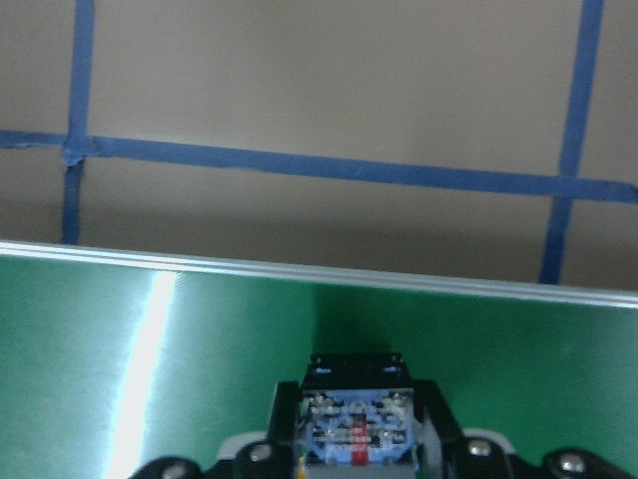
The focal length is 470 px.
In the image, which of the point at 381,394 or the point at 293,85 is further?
the point at 293,85

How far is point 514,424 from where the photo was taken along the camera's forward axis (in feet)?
0.554

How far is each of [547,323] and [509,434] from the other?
4.3cm

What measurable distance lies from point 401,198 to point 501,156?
0.052 meters

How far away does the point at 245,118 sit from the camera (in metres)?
0.233

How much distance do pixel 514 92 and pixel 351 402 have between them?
6.63 inches

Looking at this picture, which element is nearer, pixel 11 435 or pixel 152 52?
pixel 11 435

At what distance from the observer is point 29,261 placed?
0.173 meters

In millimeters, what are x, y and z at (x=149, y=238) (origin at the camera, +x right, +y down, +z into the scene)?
(-88, -1, 242)

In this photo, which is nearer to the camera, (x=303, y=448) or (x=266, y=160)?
(x=303, y=448)

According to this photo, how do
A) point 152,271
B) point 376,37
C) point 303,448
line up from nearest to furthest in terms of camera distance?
point 303,448
point 152,271
point 376,37

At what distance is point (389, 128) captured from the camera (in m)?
0.230

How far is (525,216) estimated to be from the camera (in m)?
0.230

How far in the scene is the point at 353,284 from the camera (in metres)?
0.166

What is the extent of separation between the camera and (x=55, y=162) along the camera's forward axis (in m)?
0.240

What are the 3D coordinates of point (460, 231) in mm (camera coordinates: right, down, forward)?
(71, -4, 233)

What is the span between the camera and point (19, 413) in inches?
7.03

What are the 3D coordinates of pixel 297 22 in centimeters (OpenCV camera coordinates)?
(-1.0, -10.5, 22.7)

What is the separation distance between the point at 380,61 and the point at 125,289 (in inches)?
6.12

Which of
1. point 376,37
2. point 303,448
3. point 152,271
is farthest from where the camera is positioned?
point 376,37

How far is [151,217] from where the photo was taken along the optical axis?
0.790ft

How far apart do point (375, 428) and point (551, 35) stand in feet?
0.647

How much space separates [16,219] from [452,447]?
9.44 inches
